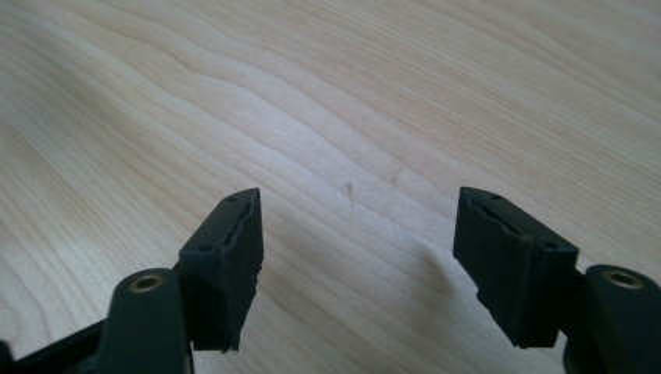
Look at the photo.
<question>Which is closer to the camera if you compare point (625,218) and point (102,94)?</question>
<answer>point (625,218)</answer>
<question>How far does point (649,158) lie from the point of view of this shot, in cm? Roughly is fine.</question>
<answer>13</answer>
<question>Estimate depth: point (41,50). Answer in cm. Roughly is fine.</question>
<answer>16</answer>
